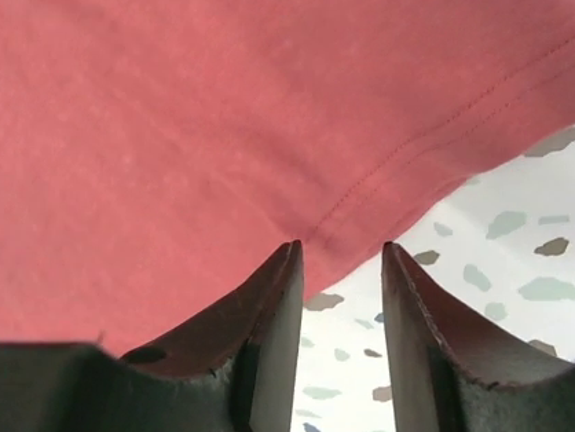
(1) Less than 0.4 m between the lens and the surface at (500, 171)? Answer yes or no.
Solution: Yes.
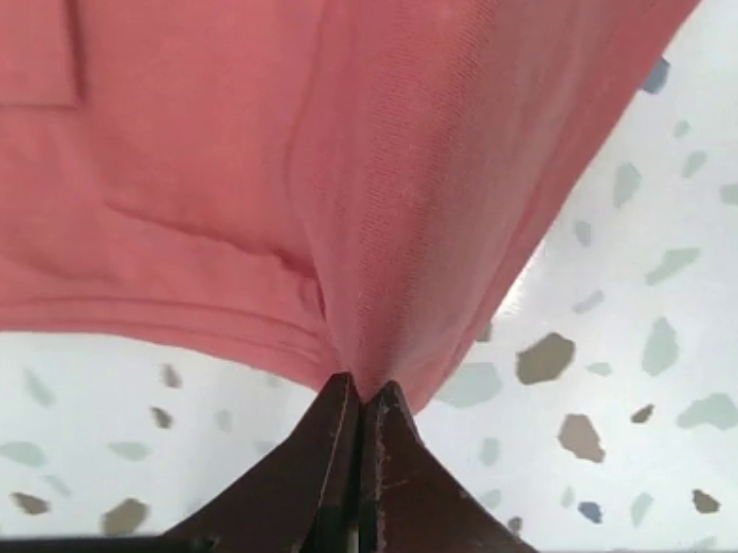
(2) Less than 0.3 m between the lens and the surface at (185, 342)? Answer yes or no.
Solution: Yes.
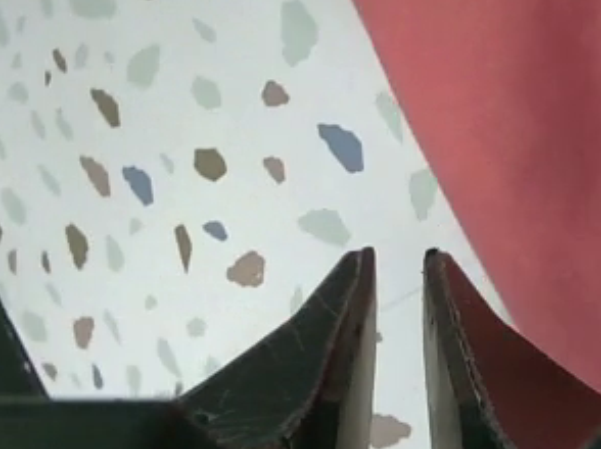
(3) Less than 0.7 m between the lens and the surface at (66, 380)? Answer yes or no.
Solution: Yes.
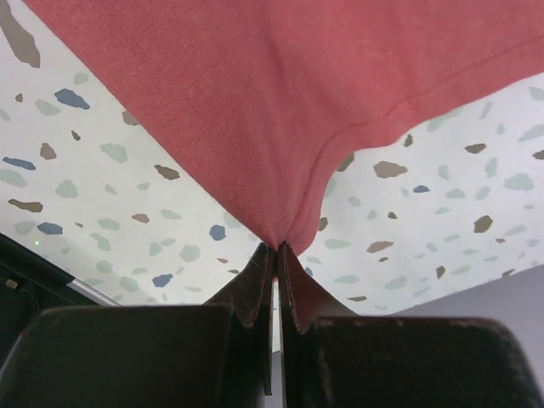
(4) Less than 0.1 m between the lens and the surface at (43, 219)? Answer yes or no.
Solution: No.
